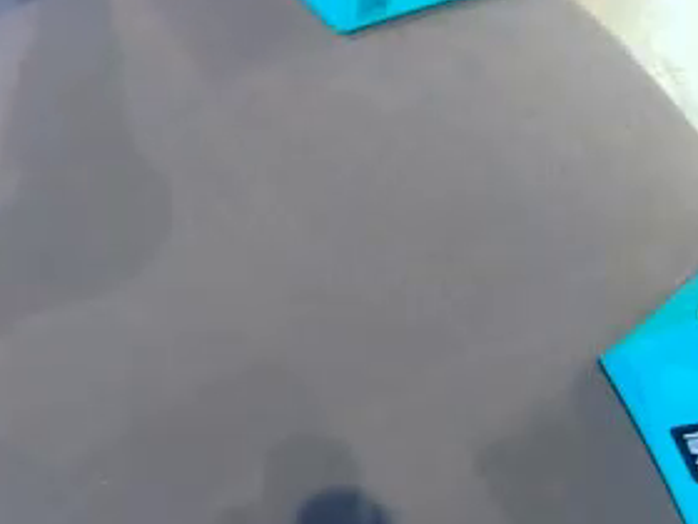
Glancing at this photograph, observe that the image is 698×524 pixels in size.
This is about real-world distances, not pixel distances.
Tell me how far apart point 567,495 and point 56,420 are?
1.392 feet

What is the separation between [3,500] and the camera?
33.3 cm

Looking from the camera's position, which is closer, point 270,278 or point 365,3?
point 270,278

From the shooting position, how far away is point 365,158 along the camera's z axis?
470mm

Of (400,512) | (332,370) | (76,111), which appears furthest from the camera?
(76,111)

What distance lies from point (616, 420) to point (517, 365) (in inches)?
4.19

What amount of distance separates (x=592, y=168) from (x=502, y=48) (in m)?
0.17

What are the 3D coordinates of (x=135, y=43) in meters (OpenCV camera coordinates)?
(-0.227, -0.255, 0.518)

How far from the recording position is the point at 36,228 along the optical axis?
0.43m

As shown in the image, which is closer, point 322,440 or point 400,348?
point 322,440

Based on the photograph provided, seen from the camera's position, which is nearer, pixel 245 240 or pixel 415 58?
pixel 245 240

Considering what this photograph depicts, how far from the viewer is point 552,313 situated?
42.7cm

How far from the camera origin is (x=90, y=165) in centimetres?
45.4

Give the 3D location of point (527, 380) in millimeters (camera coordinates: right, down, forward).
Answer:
(147, 92, 403)

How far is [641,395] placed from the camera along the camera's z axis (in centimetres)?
37.4

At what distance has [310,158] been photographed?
1.530 ft

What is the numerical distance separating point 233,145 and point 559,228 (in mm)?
306

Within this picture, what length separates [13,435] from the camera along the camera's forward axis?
1.164 ft

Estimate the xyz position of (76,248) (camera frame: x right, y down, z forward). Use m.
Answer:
(-0.239, -0.022, 0.421)

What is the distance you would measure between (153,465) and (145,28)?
0.47 meters

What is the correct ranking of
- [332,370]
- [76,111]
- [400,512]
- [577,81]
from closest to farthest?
[400,512], [332,370], [76,111], [577,81]

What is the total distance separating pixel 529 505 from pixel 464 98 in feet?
1.26

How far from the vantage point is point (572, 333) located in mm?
422
